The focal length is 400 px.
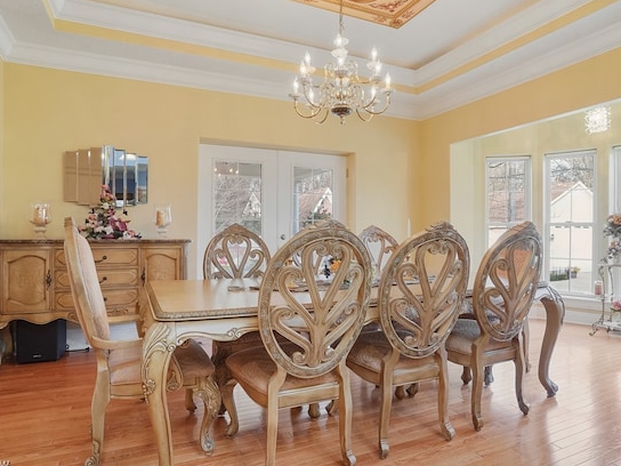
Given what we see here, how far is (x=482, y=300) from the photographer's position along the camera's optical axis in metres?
2.20

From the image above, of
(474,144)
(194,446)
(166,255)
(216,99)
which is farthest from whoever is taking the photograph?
(474,144)

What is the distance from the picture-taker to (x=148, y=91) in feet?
13.1

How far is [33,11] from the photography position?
3.00m

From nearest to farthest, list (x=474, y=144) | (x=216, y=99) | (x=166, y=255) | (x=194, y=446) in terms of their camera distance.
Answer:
(x=194, y=446), (x=166, y=255), (x=216, y=99), (x=474, y=144)

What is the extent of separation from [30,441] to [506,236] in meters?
2.71

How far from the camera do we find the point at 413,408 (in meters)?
2.51

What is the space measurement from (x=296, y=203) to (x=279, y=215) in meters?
0.27

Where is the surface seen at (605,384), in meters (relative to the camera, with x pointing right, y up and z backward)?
(2.12, -1.09, -2.87)

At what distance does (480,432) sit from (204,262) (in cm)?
210

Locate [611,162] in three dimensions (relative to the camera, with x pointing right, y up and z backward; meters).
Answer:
(3.73, 0.87, -4.95)

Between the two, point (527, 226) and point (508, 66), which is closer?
point (527, 226)

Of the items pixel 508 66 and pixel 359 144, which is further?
pixel 359 144

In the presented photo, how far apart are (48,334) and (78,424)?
4.65 feet

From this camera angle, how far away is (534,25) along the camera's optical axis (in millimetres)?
3487

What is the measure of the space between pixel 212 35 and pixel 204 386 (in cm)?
318

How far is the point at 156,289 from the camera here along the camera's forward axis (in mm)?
2325

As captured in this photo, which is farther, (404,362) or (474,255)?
(474,255)

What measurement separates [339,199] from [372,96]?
2.32m

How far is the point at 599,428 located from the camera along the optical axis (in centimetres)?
221

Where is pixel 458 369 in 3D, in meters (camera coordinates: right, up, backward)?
(1.20, -1.10, -3.23)

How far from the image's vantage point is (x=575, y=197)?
17.4 feet

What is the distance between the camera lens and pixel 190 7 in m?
3.41
